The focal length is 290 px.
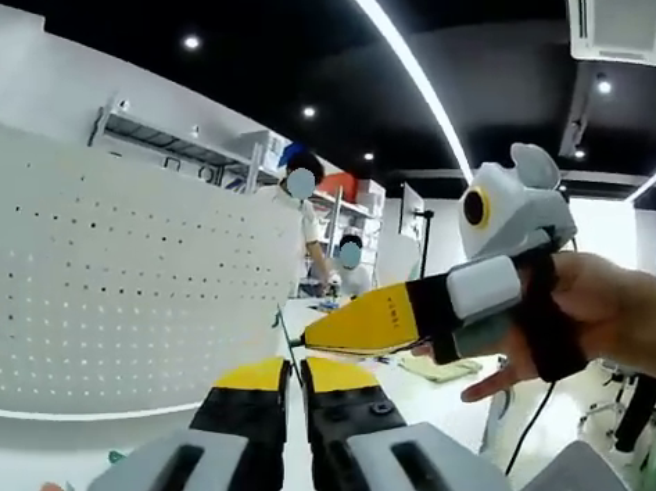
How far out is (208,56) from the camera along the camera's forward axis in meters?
2.322

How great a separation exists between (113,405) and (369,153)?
4.923 m

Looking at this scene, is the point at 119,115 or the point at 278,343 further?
the point at 119,115

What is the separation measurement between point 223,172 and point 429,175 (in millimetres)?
3764

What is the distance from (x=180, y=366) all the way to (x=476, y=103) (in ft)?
12.059

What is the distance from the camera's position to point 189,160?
2.689m

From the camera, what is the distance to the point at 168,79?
7.631 ft

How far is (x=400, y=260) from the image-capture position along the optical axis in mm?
5367

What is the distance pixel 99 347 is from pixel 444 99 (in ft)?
11.946

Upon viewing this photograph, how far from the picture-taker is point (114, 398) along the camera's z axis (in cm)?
29.1

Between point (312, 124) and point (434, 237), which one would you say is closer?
point (312, 124)

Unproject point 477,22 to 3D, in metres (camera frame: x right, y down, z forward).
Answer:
(1.322, -1.754, 1.654)

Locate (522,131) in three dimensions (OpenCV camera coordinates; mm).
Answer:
(2749, -1470, 3176)

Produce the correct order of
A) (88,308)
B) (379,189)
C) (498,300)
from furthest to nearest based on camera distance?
(379,189), (88,308), (498,300)

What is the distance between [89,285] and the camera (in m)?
0.266

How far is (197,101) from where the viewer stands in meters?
2.681

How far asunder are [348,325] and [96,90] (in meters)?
2.947

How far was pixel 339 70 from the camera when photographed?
2661 mm

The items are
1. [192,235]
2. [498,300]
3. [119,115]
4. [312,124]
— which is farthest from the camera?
[312,124]

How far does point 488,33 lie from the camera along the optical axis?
1.743 metres

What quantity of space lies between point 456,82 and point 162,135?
294.7 cm

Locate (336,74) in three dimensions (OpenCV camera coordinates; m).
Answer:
(0.135, -1.807, 2.743)
